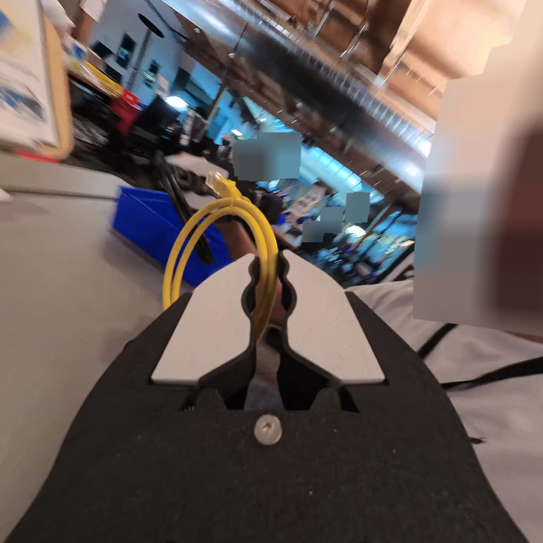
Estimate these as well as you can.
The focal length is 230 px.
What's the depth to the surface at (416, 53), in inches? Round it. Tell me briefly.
Along the camera's viewing axis, the surface at (416, 53) is 119 in out.
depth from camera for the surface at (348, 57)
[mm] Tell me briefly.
From the viewpoint of this photo, the surface at (348, 57) is 3375 mm away.
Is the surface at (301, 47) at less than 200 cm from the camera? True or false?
False.
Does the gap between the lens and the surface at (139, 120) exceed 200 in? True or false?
False.
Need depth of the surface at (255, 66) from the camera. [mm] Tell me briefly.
The distance between the lens and the surface at (255, 66) is 4013 mm.
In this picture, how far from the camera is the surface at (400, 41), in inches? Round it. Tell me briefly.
From the viewpoint of this photo, the surface at (400, 41) is 102 in away.
